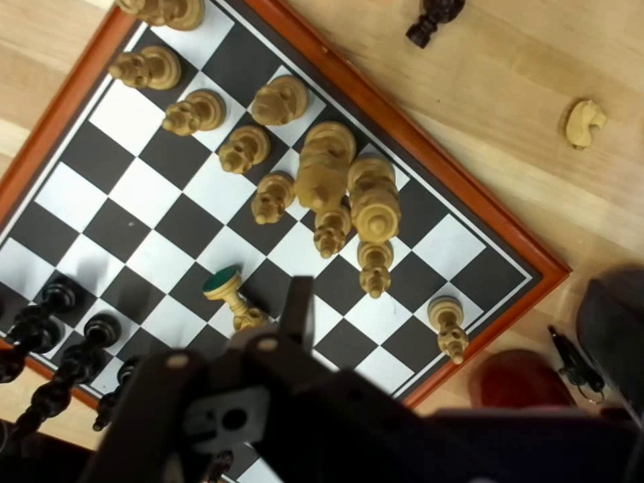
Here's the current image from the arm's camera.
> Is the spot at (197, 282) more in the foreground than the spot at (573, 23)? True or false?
false
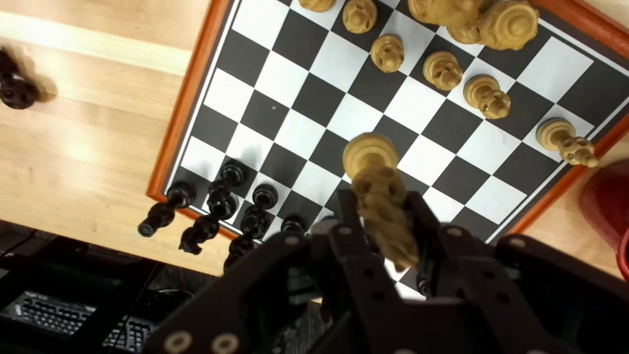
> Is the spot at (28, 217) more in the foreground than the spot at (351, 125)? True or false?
false
